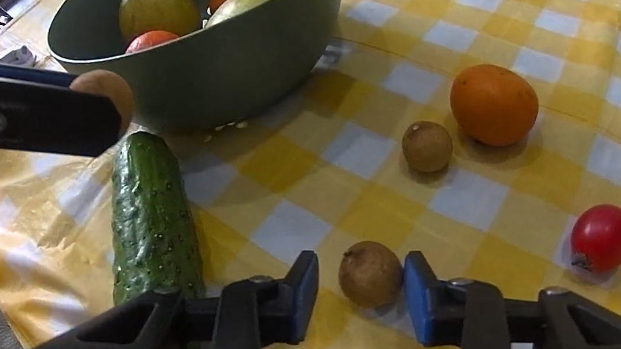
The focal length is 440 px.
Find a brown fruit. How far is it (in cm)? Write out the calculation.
Pixel: (370, 269)
Edge pixels: (370, 241), (370, 307)
Span in the image = 307 - 241 = 66 px
Actual span ≈ 2.5 cm
Distance = focal length * actual span / span in the image = 440 * 2.5 / 66 = 16.7 cm
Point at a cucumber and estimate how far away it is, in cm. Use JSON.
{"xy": [154, 240], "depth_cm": 16.1}
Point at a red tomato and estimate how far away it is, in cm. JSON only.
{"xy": [601, 235], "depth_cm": 15.5}
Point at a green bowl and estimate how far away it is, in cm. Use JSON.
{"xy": [222, 73], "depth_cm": 19.0}
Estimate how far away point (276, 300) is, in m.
0.104
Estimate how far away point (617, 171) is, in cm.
19.6
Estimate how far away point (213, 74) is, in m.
0.188
